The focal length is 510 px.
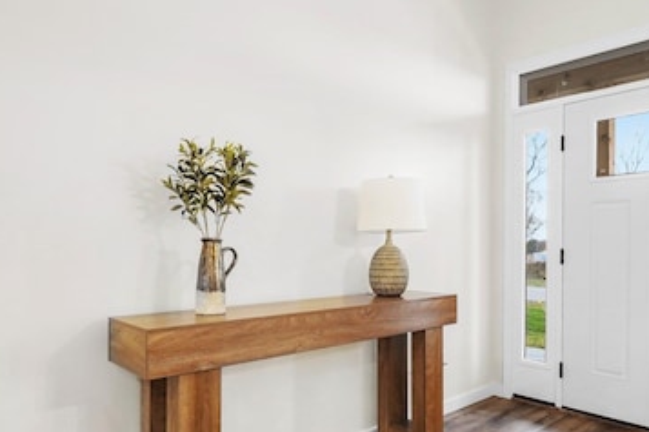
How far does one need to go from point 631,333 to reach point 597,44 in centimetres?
188

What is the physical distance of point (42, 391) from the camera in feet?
5.83

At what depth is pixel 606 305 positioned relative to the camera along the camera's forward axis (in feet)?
10.5

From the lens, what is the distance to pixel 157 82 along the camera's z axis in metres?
2.12

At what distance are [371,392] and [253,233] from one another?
1.22 meters

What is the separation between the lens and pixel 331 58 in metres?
2.77

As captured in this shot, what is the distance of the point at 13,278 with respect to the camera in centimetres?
175

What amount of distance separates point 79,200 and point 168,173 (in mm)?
361

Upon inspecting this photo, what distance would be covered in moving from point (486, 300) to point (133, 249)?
2625 millimetres

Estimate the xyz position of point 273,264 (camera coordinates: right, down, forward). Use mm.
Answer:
(-243, 240, 2457)

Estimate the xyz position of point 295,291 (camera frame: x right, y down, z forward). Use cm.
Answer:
(-14, 38, 253)

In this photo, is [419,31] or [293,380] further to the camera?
[419,31]

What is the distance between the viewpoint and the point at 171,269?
2124 millimetres

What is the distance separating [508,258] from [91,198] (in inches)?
113

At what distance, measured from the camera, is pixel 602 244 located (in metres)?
3.24

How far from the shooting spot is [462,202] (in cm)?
355

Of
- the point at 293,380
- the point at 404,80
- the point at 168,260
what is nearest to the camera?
the point at 168,260

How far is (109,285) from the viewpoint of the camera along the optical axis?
1.96m

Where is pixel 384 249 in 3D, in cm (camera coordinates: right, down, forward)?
(32, 18, 262)

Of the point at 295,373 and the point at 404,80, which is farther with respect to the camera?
the point at 404,80

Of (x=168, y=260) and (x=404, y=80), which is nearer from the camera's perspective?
(x=168, y=260)

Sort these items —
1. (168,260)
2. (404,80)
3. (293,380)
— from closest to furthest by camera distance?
(168,260) < (293,380) < (404,80)

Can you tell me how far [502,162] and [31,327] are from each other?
3.18 metres
